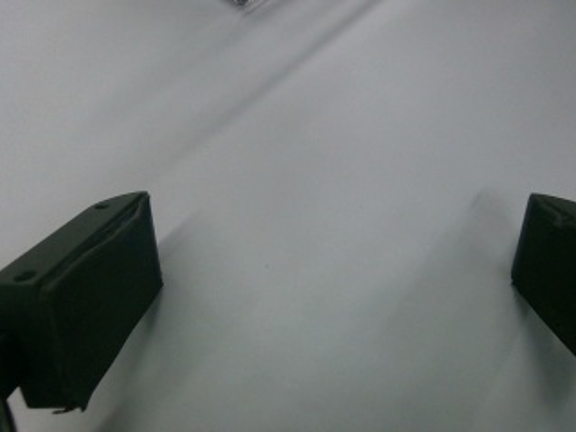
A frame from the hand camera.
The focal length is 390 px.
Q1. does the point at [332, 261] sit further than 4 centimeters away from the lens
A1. yes

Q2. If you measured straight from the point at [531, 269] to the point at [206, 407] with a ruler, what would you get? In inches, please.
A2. 3.1 inches

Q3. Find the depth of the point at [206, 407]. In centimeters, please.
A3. 8.9 centimeters

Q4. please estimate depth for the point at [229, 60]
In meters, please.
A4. 0.130 meters

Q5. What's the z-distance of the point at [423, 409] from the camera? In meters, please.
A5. 0.087 meters

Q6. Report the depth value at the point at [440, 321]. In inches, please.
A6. 3.7 inches

